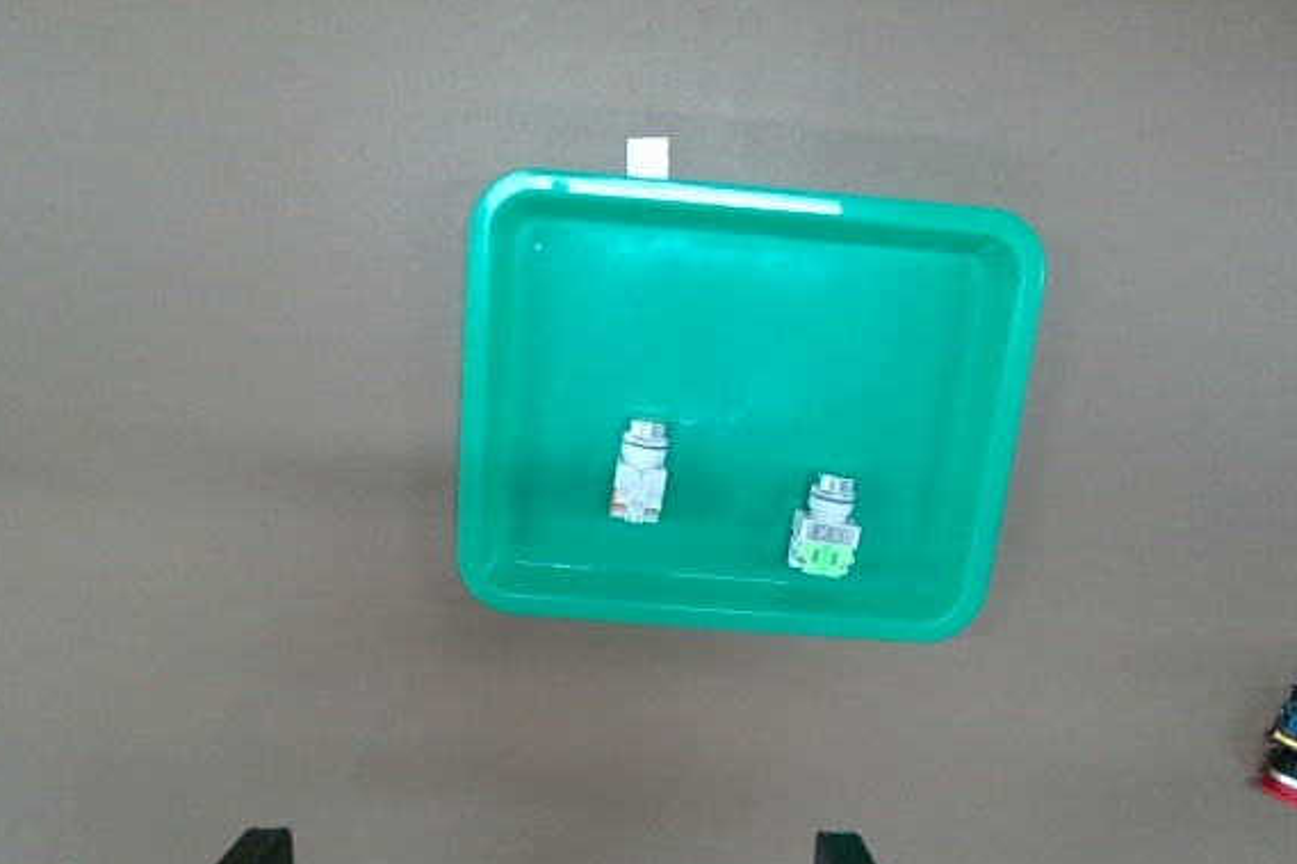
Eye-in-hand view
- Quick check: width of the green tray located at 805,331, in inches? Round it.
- 13 in.
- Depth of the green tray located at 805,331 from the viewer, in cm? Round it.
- 54 cm.
